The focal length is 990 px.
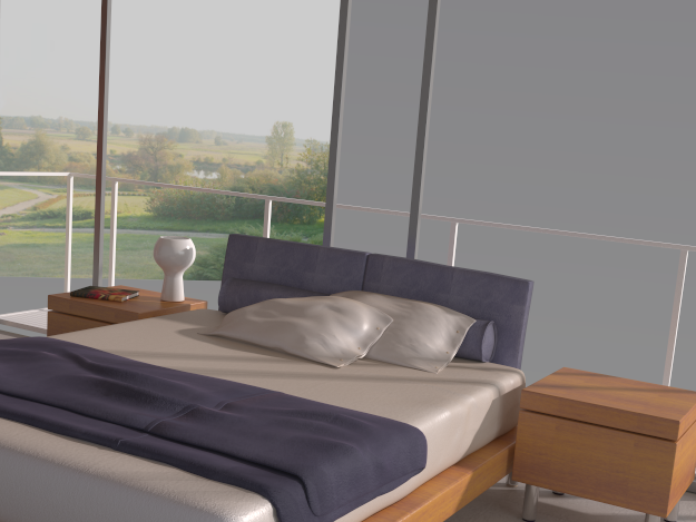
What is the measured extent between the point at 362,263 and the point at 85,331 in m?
1.35

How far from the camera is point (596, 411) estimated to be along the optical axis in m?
3.82

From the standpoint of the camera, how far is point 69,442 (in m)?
2.89

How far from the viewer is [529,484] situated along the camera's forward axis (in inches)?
157

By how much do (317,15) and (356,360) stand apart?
21546 mm

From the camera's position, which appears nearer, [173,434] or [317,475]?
[317,475]

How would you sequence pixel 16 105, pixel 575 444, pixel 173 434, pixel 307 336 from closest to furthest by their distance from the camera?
pixel 173 434 → pixel 575 444 → pixel 307 336 → pixel 16 105

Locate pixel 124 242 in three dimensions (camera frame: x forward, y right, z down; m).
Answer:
(23.87, -5.38, -0.45)

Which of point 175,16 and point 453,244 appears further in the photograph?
point 175,16

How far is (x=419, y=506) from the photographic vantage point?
3.29 metres

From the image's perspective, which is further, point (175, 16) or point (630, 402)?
point (175, 16)

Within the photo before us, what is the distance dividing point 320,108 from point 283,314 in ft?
69.3

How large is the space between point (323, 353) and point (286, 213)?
69.4ft

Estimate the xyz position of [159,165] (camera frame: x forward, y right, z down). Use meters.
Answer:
(23.91, -4.51, -2.29)

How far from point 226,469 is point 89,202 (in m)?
21.6

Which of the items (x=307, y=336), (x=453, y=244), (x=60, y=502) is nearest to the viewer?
(x=60, y=502)

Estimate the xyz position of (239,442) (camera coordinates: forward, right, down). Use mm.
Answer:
(2908, -320, 539)

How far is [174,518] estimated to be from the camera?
2515 millimetres

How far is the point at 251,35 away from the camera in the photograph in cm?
2425

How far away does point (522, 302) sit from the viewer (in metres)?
4.45

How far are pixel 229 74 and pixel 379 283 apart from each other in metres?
20.2

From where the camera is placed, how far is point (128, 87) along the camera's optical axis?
921 inches

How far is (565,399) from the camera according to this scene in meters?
3.88
